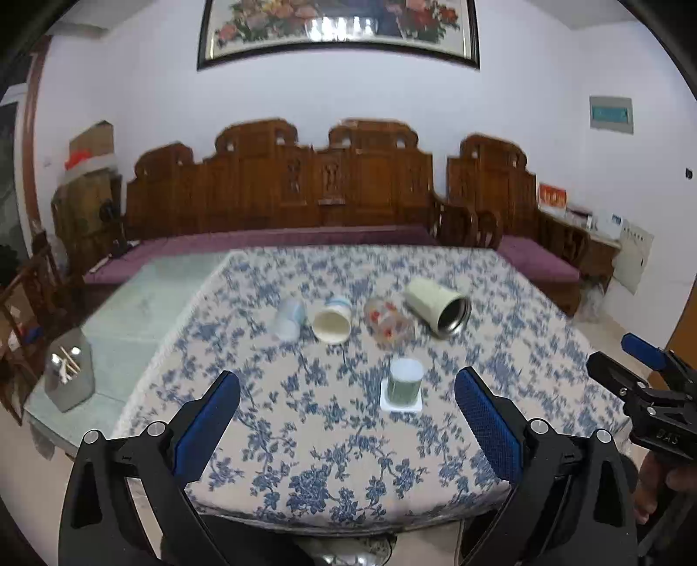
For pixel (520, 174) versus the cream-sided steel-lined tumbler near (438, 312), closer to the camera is the cream-sided steel-lined tumbler near (438, 312).
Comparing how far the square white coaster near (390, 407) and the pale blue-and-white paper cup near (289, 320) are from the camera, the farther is the pale blue-and-white paper cup.
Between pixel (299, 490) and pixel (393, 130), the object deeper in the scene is pixel (393, 130).
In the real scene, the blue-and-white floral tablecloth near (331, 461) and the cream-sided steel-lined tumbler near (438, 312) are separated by 12.3 in, point to point.
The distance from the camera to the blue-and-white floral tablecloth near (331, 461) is 11.4 in.
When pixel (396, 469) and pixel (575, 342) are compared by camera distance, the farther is pixel (575, 342).
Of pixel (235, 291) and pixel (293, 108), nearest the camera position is pixel (235, 291).
